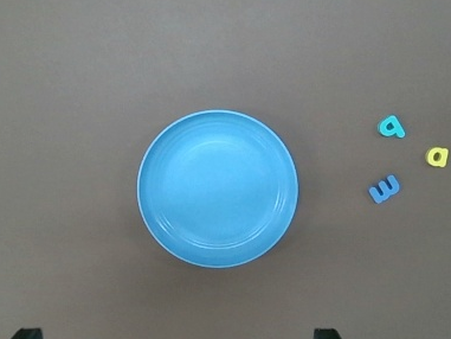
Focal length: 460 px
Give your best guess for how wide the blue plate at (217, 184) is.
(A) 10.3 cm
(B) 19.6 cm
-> (B) 19.6 cm
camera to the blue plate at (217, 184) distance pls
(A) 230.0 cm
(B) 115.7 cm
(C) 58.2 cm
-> (C) 58.2 cm
